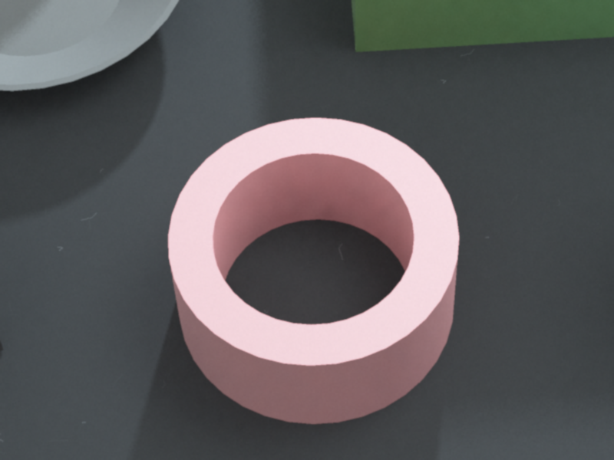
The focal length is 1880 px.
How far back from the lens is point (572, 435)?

71.5 centimetres.

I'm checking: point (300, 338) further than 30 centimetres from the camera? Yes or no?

Yes.

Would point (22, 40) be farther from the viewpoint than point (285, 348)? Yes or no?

Yes.

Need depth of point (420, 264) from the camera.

70.1 centimetres.

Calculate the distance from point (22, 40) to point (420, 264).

22.4 centimetres.

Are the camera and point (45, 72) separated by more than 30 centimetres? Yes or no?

Yes.

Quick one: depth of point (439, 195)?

71.7 centimetres.

